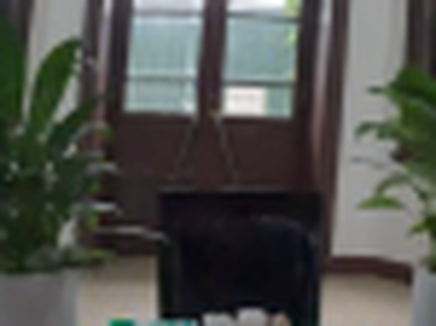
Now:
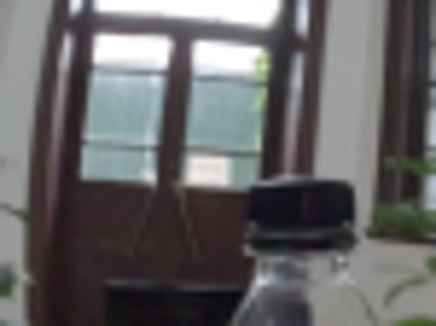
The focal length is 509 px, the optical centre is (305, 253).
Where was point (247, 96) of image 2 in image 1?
[280, 31]
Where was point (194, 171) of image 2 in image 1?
[231, 101]
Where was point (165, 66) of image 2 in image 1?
[201, 7]
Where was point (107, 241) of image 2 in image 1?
[152, 169]
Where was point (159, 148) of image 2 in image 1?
[199, 81]
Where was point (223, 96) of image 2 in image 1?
[257, 32]
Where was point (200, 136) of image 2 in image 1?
[236, 70]
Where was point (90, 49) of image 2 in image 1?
out of view
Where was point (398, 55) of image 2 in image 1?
out of view
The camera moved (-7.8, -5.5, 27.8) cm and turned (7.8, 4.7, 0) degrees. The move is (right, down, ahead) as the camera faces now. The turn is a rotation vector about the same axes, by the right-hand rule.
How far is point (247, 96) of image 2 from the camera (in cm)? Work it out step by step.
Match in image 1: (280, 31)
Lens distortion: too large to triangulate
Depth by eye ≈ 356.7 cm
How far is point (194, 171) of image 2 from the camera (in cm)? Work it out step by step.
Match in image 1: (231, 101)
Lens distortion: too large to triangulate
Depth by eye ≈ 355.0 cm
